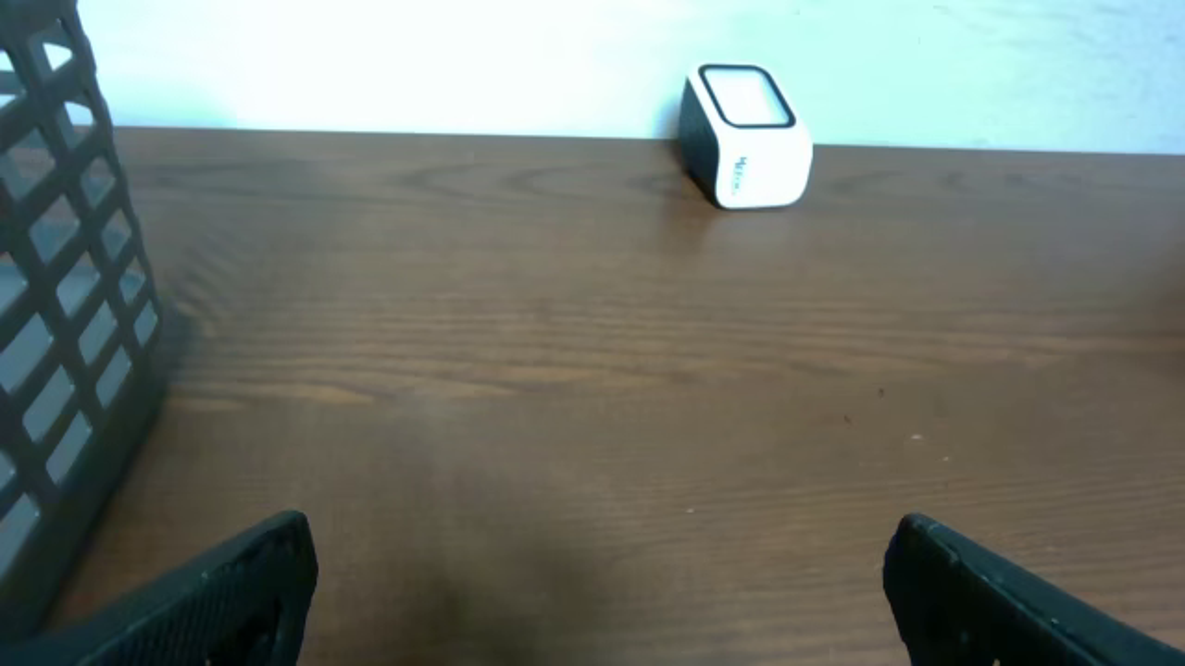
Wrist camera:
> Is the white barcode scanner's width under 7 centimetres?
nope
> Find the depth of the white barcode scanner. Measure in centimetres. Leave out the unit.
48.1
